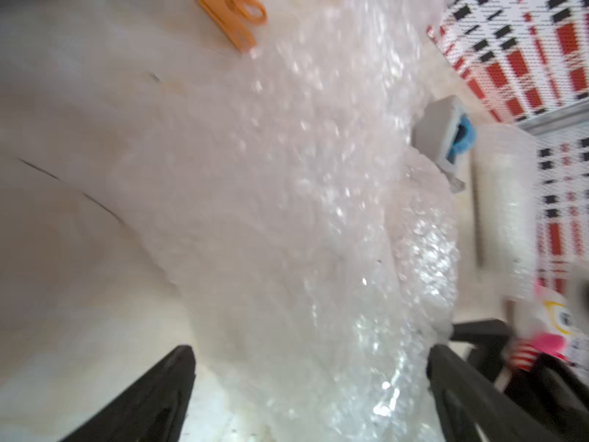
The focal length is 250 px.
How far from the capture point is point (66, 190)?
12.1 cm

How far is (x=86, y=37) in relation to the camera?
5.11 inches

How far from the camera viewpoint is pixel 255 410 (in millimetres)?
163

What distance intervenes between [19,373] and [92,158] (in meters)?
0.090

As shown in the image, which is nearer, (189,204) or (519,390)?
(189,204)

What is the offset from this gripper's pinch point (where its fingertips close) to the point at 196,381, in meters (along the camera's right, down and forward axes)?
(-0.061, 0.036, 0.049)

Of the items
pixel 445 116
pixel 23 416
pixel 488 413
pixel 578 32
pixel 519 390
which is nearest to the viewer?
pixel 488 413

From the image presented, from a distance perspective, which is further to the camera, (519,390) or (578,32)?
(578,32)

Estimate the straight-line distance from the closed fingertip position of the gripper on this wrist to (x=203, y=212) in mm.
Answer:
100

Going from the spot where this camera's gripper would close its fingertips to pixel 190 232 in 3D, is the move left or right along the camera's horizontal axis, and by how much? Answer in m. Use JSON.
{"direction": "left", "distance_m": 0.066}

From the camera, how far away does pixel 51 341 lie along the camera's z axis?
0.114 m

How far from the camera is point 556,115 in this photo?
54.2cm

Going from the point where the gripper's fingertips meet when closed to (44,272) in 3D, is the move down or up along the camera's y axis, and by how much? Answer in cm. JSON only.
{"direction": "up", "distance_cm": 2.8}

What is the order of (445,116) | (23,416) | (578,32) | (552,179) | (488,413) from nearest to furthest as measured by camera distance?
1. (488,413)
2. (23,416)
3. (445,116)
4. (578,32)
5. (552,179)

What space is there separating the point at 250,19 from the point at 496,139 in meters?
0.423

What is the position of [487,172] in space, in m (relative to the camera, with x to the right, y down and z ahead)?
(0.328, -0.076, 0.402)

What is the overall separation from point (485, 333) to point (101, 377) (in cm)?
24.0

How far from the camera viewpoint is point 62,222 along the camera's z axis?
119 millimetres

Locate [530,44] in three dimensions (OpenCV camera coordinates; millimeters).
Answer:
(427, -299, 420)

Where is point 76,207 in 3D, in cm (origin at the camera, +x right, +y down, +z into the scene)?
(-10.2, -0.6, 12.2)

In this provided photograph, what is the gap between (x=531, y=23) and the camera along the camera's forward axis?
390mm

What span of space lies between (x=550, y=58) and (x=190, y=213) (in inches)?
26.65

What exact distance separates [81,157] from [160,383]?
107 millimetres

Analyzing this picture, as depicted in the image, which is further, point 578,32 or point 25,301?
point 578,32

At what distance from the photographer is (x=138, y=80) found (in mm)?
141

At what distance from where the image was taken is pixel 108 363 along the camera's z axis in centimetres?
12.4

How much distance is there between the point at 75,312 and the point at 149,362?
4.1 centimetres
